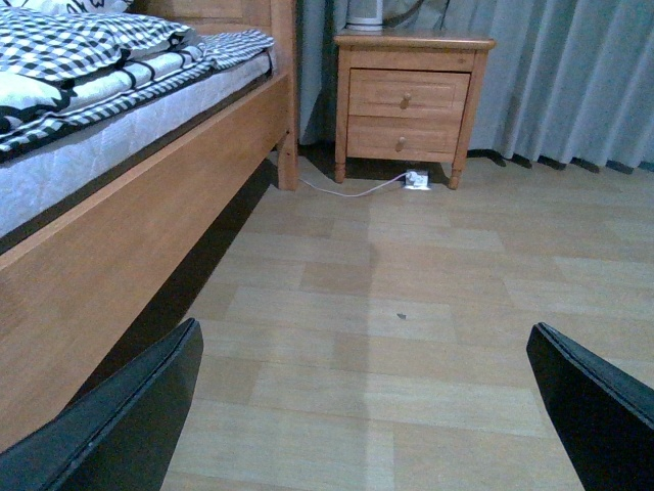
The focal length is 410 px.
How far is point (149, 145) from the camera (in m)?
0.54
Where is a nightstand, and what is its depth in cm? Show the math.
Pixel: (410, 84)
Endpoints: (338, 104), (474, 111)
Apparent size = √((474 - 338)² + (111 - 104)²) = 136 px
Real size ≈ 44.5 cm
Distance from the camera = focal length × real size / apparent size = 410 × 44.5 / 136 = 134.2 cm
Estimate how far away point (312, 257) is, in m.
1.07
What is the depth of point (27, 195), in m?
0.35
